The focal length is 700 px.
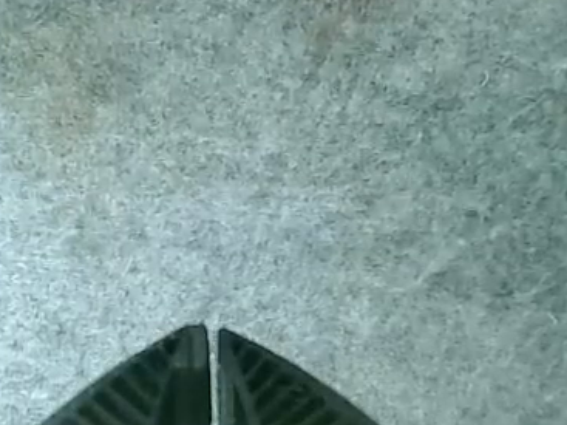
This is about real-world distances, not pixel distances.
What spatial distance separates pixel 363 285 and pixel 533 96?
8.2 cm

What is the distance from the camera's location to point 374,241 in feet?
0.769

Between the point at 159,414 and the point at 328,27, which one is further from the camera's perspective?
the point at 328,27

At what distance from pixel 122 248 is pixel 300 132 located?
72 millimetres

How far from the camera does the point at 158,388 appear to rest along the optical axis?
11.5cm

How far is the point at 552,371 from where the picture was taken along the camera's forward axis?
239mm

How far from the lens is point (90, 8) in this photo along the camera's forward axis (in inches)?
8.95

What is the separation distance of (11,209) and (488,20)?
16.9cm

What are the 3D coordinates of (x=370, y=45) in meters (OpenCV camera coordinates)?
(0.028, -0.054, 0.228)

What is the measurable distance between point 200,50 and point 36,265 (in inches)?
3.61

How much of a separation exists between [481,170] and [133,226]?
117mm

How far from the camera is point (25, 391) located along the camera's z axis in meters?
0.240

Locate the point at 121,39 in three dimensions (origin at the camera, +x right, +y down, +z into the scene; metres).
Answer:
(-0.053, -0.057, 0.228)

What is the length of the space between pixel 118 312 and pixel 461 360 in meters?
0.118

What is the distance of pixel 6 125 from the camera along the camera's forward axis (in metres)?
0.231

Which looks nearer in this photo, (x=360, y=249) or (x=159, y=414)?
(x=159, y=414)

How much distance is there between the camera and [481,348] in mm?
238

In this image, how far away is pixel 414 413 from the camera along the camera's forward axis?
0.240 metres

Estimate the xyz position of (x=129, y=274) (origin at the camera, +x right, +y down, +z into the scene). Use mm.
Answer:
(-53, 21, 236)

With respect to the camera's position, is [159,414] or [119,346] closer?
[159,414]

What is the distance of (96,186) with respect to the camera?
0.764ft
